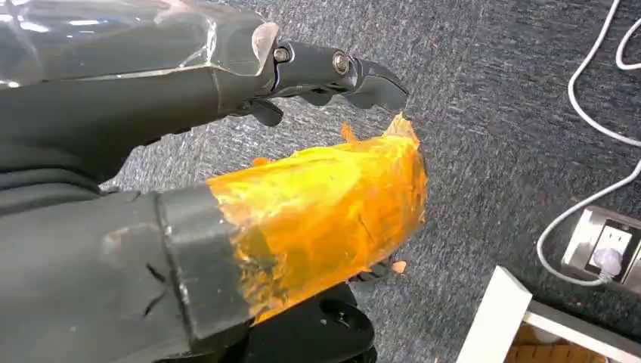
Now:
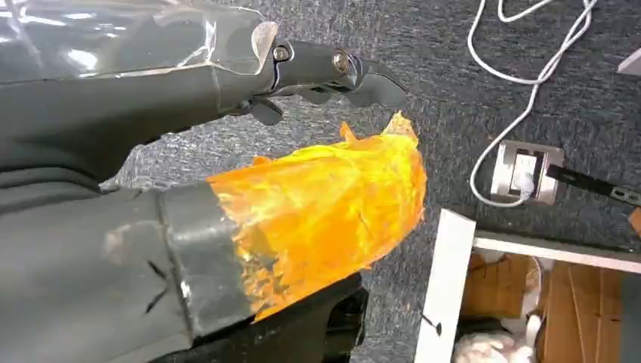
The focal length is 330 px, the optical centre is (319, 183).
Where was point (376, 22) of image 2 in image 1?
[463, 49]
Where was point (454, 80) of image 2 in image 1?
[542, 126]
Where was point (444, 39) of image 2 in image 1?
[539, 79]
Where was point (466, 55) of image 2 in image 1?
[563, 100]
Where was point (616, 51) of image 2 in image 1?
out of view
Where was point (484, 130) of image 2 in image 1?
[569, 189]
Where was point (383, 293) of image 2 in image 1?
[411, 339]
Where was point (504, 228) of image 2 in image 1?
[570, 306]
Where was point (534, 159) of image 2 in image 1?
[627, 236]
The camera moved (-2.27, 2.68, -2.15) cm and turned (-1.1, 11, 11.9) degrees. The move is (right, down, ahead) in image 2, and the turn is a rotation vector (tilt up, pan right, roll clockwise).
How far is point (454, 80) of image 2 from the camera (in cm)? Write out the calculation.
In image 1: (542, 126)
Lens distortion: small
Without the rotation = (542, 126) rotated by (1.1, -11, -11.9) degrees = (446, 91)
Parallax in y = 91 − 80 = 11 px
Pixels from centre = 91 − 183 = -92 px
Depth = (focal length × move down − pixels from centre × move ahead) / parallax = (330 × 2.68 − (-92) × (-2.15)) / 11 = (884.4 − 197.8) / 11 = 686.6 / 11 = 62.4 cm
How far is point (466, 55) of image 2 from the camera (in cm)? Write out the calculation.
In image 1: (563, 100)
Lens distortion: small
Without the rotation = (563, 100) rotated by (1.1, -11, -11.9) degrees = (458, 65)
Parallax in y = 65 − 55 = 10 px
Pixels from centre = 65 − 183 = -118 px
Depth = (focal length × move down − pixels from centre × move ahead) / parallax = (330 × 2.68 − (-118) × (-2.15)) / 10 = (884.4 − 253.7) / 10 = 630.7 / 10 = 63.1 cm
